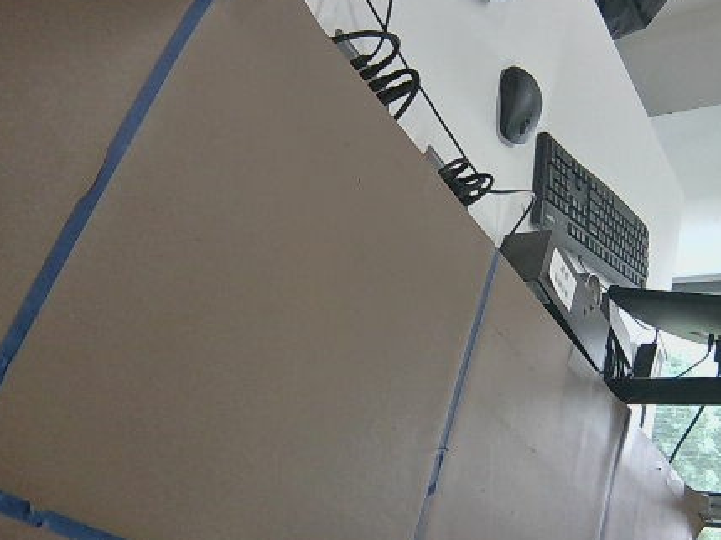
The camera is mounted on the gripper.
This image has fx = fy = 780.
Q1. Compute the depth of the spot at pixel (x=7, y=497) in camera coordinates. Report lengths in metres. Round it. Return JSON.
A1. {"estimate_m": 0.40}

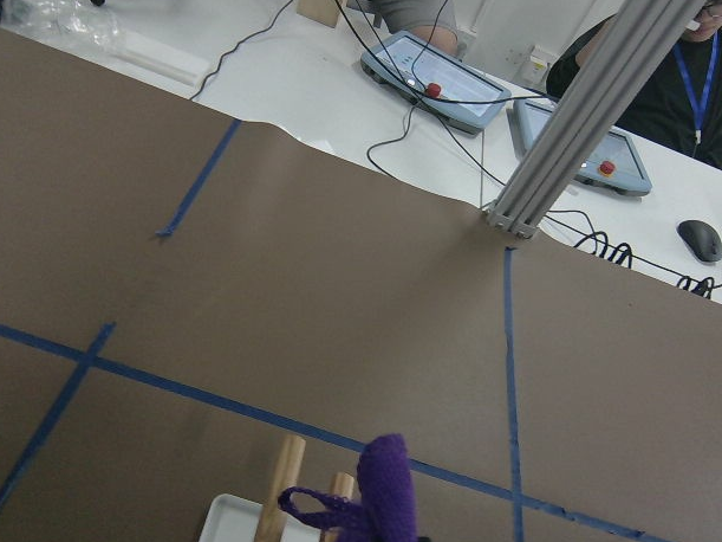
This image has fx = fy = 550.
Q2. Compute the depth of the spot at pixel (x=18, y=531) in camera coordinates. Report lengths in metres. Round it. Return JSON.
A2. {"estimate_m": 0.37}

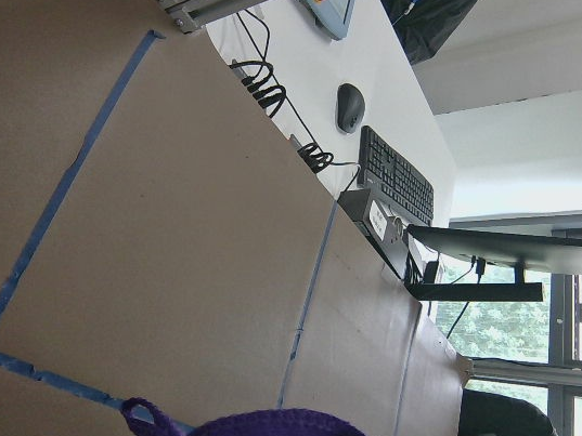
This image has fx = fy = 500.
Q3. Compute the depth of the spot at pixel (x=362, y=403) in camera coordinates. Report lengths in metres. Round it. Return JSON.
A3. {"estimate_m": 0.86}

